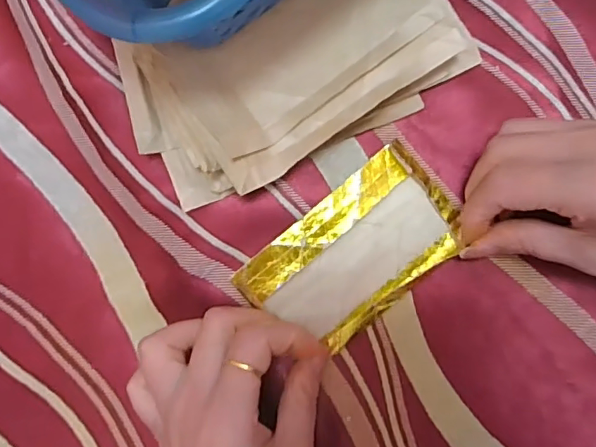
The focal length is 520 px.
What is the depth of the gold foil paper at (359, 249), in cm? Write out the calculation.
Endpoints: (251, 305), (418, 164)
Actual size ≈ 11.0 cm
Size in the image = sqrt((418 - 251)^2 + (305 - 164)^2) = 219 px
Distance = focal length * actual size / size in the image = 520 * 11.0 / 219 = 26.1 cm
